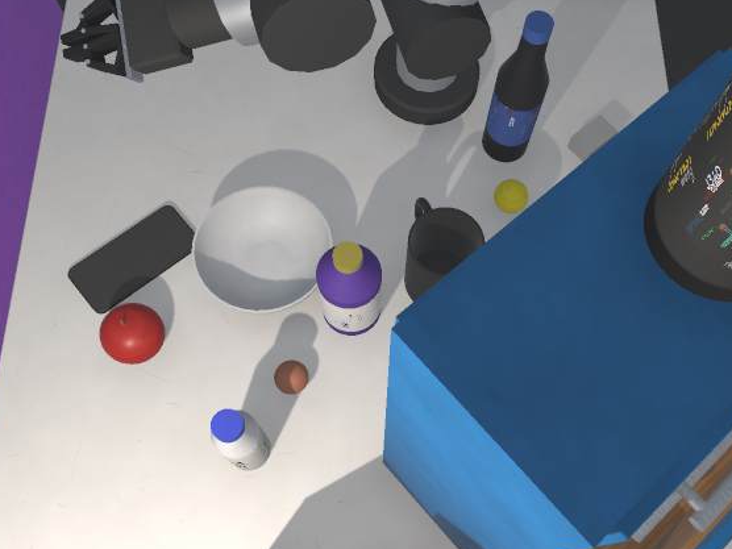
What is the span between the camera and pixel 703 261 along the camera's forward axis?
387mm

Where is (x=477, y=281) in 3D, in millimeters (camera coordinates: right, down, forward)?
(62, 4, 421)

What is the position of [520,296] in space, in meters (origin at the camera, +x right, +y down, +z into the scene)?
(0.085, 0.012, 0.417)

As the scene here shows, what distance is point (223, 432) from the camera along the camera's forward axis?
2.380 ft

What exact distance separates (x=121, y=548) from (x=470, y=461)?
19.97 inches

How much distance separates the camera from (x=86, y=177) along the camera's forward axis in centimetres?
99.0

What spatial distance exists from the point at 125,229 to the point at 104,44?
0.248m

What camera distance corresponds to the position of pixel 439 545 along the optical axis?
2.677ft

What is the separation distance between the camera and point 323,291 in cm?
81.1

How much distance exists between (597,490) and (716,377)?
0.092 meters

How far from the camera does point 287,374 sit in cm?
85.1

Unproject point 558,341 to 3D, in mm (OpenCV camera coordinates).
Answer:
(104, 36, 407)

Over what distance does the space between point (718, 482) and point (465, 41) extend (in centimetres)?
54.8

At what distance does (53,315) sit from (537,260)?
2.218 feet

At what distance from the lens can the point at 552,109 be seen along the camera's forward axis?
1025 millimetres

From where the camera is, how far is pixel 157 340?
86.4cm

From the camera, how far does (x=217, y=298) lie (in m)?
0.870
